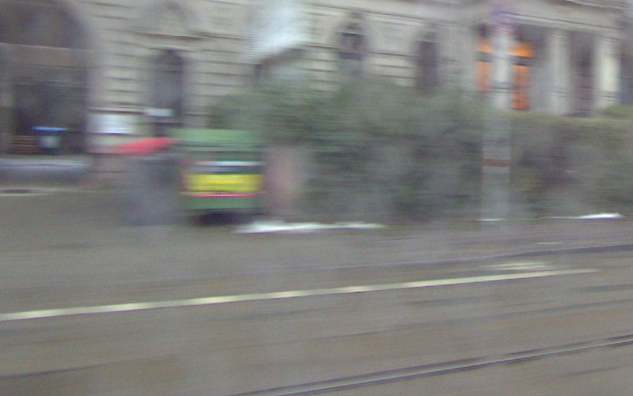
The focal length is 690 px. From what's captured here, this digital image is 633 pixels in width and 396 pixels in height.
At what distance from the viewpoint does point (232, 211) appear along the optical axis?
36.9 feet

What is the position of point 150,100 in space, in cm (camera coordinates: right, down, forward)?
(-367, -215, 1660)

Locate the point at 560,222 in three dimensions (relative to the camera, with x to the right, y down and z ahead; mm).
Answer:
(4027, 410, 10907)

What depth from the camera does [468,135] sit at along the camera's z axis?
1216 cm

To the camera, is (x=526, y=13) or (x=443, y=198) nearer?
(x=443, y=198)

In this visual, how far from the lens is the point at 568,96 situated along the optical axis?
19333 mm

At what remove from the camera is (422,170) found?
1174cm

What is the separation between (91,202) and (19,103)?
34.9m

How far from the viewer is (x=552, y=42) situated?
1718 centimetres

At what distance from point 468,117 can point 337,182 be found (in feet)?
8.68

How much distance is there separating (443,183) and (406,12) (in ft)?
24.5

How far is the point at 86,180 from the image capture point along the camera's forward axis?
1483cm

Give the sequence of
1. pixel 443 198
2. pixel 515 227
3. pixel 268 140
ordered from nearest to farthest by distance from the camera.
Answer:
pixel 515 227
pixel 268 140
pixel 443 198

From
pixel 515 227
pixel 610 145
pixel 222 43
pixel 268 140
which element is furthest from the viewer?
pixel 222 43

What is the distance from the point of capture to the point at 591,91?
59.3ft

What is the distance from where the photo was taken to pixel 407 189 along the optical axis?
1148 cm

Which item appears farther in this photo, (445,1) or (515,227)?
(445,1)

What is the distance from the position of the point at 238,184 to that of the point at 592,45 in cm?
1175

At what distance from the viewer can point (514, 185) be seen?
12.5m

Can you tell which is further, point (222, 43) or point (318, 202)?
point (222, 43)

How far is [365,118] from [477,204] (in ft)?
8.53

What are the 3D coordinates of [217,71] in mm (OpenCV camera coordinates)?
(-2247, -2840, 16650)

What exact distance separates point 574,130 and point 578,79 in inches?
308
